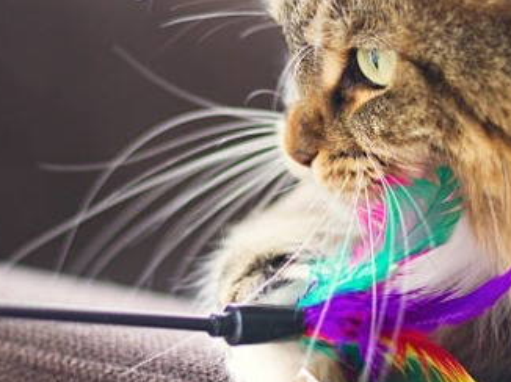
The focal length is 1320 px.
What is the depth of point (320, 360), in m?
0.477
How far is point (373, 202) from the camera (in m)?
0.510
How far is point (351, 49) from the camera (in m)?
0.507
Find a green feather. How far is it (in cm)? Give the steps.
Location: (402, 237)
Opposite edges: (301, 306), (458, 183)
Apparent span = √((458 - 301)² + (306 - 183)²) = 199 px
True span ≈ 7.6 cm
Depth = focal length · true span / apparent span = 1320 · 7.6 / 199 = 50.4 cm
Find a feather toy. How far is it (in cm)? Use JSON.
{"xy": [392, 312], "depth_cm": 48.8}
